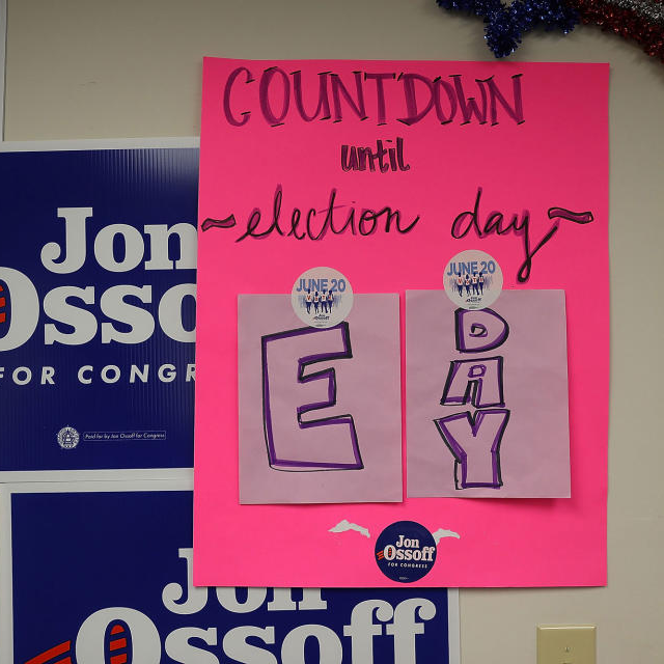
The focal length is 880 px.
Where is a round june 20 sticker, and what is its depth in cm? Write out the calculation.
Location: (322, 297)
Opposite edges: (291, 295), (352, 299)
Apparent size = sqrt((352 - 291)**2 + (299 - 295)**2) = 61 px
True size ~ 8.3 cm
Distance = focal length * true size / apparent size = 880 * 8.3 / 61 = 119.7 cm
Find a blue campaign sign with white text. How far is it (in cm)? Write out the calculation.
Location: (45, 310)
Opposite edges: (10, 469), (76, 151)
Apparent size = sqrt((76 - 10)**2 + (469 - 151)**2) = 325 px
True size ~ 44.1 cm
Distance = focal length * true size / apparent size = 880 * 44.1 / 325 = 119.4 cm
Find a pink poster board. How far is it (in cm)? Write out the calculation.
Location: (402, 249)
Opposite edges: (397, 585), (402, 62)
Apparent size = sqrt((402 - 397)**2 + (585 - 62)**2) = 523 px
True size ~ 71.2 cm
Distance = focal length * true size / apparent size = 880 * 71.2 / 523 = 119.8 cm
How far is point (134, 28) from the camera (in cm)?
119.8
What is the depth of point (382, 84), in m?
1.195
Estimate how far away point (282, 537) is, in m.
1.183
